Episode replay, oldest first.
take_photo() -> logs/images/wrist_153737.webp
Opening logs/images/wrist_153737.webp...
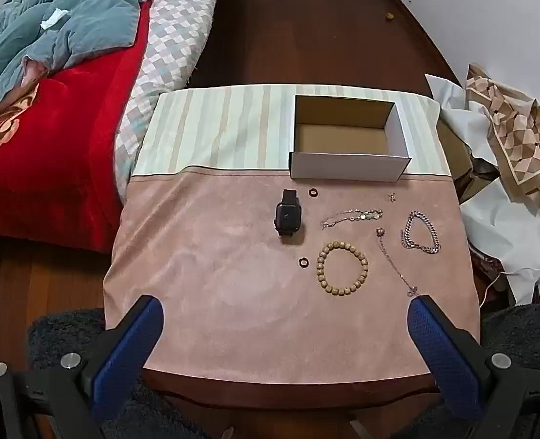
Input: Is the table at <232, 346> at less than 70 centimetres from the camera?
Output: yes
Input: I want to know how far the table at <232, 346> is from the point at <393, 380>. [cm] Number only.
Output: 22.5
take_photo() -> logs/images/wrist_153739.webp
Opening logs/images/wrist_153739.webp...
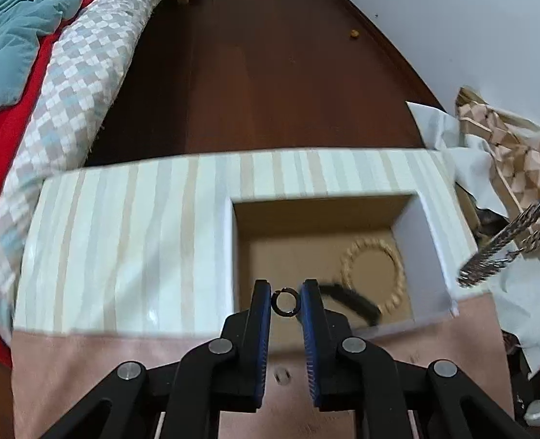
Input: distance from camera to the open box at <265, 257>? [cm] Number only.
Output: 29.6
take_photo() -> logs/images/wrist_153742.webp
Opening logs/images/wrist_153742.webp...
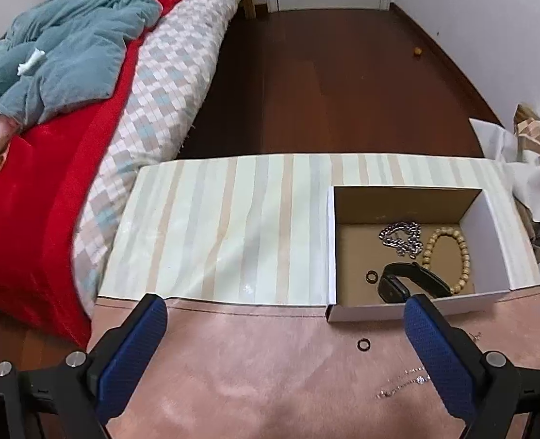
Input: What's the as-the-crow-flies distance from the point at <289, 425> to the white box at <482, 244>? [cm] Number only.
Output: 27.5
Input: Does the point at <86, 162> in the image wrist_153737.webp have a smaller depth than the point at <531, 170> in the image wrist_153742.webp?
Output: yes
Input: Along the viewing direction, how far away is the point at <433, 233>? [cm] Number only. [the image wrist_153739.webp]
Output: 23.5
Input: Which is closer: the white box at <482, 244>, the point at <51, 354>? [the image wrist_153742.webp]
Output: white box at <482, 244>
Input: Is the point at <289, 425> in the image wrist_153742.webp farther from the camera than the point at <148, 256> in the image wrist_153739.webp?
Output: no
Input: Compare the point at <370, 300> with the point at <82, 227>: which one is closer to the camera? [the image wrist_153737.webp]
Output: point at <370, 300>
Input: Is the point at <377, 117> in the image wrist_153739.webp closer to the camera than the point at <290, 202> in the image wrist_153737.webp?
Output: no
